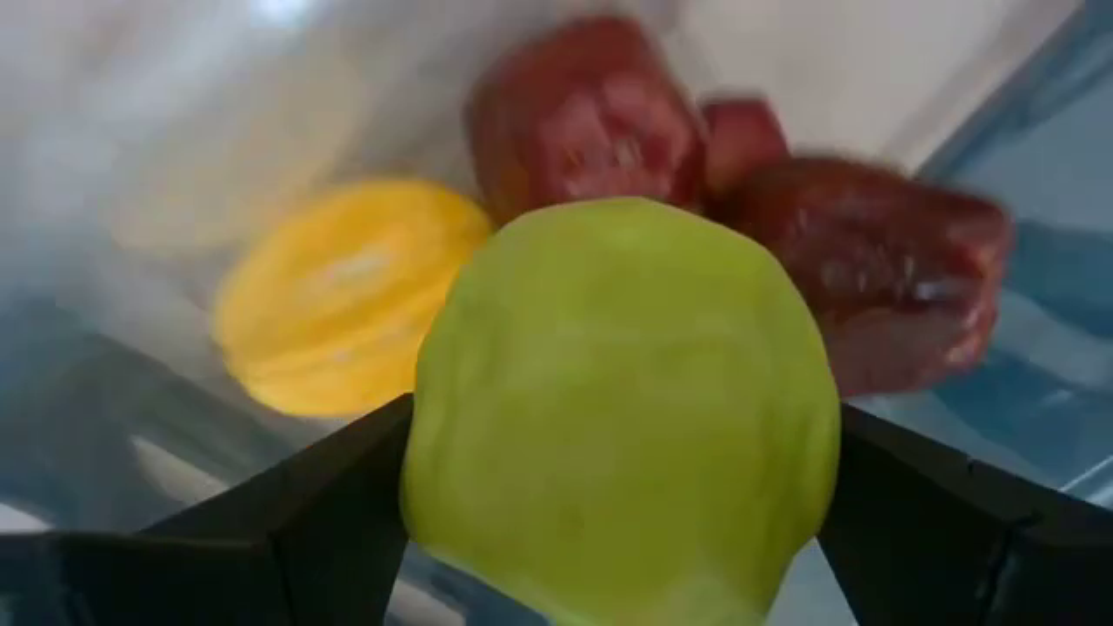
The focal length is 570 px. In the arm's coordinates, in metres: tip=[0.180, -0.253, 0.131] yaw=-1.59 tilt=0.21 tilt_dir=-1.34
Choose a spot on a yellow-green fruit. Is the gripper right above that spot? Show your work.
Yellow-green fruit: pixel (619, 409)
Spot straight below the gripper: (612, 417)
Error right in the picture ~ -0.008 m
Error up in the picture ~ 0.017 m
Picture right, in the arm's axes = (cos(yaw), sin(yaw)) = (cos(-1.59), sin(-1.59)) = (-0.019, -1.000)
Picture up, in the arm's axes = (-sin(yaw), cos(yaw)) = (1.000, -0.019)
Move = error right * picture right + error up * picture up = -0.008 * (-0.019, -1.000) + 0.017 * (1.000, -0.019) = (0.017, 0.008) m
New position = tip + move = (0.180, -0.253) + (0.017, 0.008) = (0.197, -0.245) m
Length of the move = sqrt(0.017**2 + 0.008**2) = 0.019 m
Lined up (within 0.02 m)? 0.019 < 0.02, so yes
